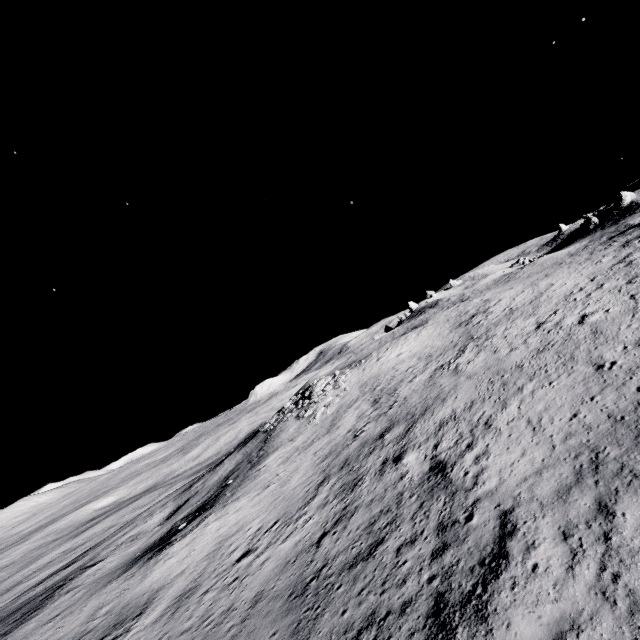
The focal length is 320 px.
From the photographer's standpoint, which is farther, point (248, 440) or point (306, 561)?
point (248, 440)

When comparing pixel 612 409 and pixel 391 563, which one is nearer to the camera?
pixel 391 563

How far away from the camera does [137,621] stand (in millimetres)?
16969

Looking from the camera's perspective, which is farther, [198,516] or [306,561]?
[198,516]

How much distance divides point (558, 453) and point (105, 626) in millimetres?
25205

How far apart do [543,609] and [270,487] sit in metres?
20.5

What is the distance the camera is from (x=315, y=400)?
38469 mm

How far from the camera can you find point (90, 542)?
255ft

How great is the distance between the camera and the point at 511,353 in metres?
23.1

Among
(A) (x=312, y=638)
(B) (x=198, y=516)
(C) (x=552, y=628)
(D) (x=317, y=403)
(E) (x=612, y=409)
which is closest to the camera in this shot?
(C) (x=552, y=628)

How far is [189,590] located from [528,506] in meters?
17.7

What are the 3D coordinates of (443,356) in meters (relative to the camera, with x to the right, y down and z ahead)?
(11.72, 3.46, 30.38)

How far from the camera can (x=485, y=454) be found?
48.9 ft

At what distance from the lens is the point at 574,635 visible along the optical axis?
7082 mm

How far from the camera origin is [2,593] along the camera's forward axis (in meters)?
68.3

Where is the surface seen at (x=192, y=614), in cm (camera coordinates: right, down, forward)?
(-605, 1397, 1518)

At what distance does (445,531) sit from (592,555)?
15.2 feet

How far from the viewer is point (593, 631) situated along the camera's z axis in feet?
22.9

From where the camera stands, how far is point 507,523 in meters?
10.8

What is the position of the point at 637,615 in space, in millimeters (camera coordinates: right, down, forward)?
(6806, 6334, 6859)

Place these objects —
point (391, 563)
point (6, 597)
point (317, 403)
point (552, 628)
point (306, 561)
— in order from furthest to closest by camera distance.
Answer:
1. point (6, 597)
2. point (317, 403)
3. point (306, 561)
4. point (391, 563)
5. point (552, 628)

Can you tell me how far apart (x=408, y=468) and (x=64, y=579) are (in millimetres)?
39683

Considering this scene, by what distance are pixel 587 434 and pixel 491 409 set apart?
5428 mm
